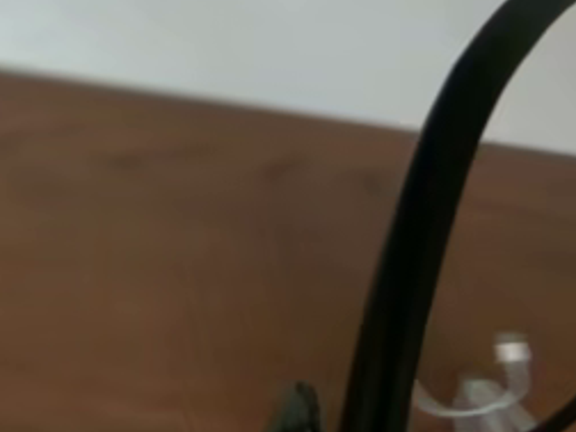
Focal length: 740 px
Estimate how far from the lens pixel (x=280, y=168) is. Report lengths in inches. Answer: 27.6 in
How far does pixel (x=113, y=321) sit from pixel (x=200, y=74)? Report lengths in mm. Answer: 270 mm
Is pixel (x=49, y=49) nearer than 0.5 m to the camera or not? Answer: No
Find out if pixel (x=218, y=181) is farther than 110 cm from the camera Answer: No
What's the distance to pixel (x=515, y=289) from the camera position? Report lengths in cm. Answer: 64.3 cm
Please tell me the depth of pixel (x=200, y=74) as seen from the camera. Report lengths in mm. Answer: 718 mm
